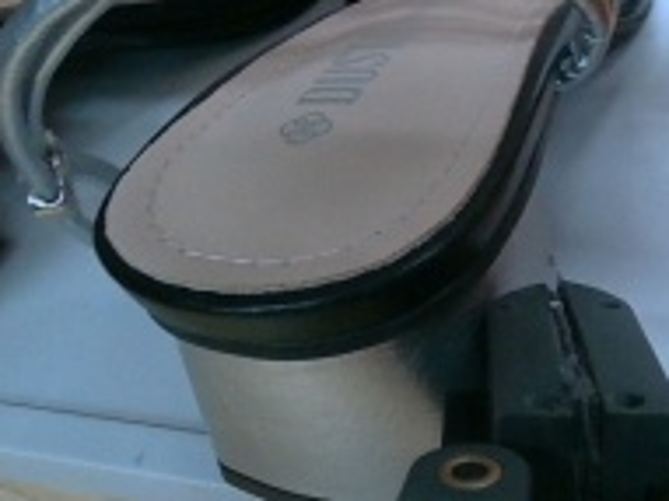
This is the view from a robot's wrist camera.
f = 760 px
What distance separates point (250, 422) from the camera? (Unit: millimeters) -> I'd estimate 107mm.
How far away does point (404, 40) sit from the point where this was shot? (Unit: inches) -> Estimated at 4.3in.
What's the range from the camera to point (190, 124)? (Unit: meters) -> I'd say 0.098m.
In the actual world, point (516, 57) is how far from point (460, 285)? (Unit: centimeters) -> Approximately 4.8cm.
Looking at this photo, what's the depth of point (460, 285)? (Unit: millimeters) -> Looks like 79mm.
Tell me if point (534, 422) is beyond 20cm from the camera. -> no
